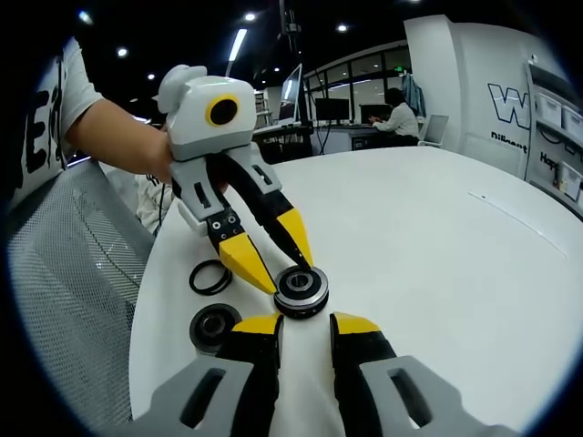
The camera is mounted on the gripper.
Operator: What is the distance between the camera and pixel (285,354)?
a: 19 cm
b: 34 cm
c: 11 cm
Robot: c
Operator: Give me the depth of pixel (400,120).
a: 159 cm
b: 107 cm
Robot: a
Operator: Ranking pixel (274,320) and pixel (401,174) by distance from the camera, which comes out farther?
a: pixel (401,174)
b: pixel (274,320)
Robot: a
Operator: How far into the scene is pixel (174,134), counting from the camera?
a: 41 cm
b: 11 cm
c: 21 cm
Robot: b
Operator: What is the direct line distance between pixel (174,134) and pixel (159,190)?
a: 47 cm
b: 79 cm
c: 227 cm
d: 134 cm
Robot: b
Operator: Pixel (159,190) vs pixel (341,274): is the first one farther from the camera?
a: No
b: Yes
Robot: b
